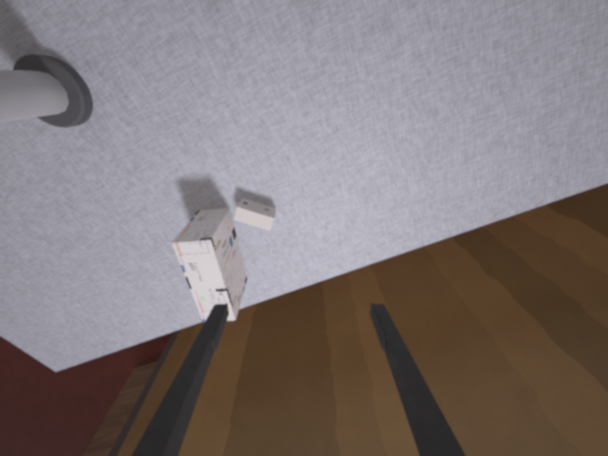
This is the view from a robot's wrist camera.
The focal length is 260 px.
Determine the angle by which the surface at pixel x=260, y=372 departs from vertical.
0 deg.
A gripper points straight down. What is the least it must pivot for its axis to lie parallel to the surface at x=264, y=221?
89 deg.
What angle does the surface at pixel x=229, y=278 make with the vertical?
0 deg.
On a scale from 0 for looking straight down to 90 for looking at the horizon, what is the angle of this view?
29 deg.
